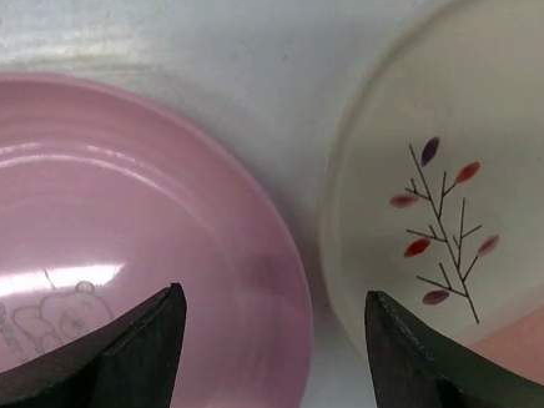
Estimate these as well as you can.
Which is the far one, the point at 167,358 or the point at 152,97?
The point at 152,97.
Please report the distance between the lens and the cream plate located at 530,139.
21.7cm.
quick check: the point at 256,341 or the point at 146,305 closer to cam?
The point at 146,305.
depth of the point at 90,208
20.2cm.
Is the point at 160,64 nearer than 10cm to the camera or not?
Nope.
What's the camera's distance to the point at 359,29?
20.6cm.
